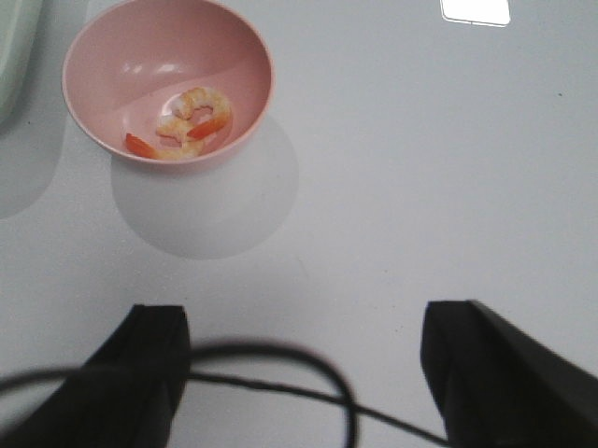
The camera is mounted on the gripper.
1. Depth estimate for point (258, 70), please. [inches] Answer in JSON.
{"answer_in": 13.0}
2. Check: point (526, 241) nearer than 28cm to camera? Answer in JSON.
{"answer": false}
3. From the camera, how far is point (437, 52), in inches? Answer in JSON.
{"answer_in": 16.3}
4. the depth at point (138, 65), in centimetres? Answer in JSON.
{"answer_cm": 34.3}
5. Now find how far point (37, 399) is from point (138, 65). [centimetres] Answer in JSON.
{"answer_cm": 23.3}
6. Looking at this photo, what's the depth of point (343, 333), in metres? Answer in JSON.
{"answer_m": 0.310}
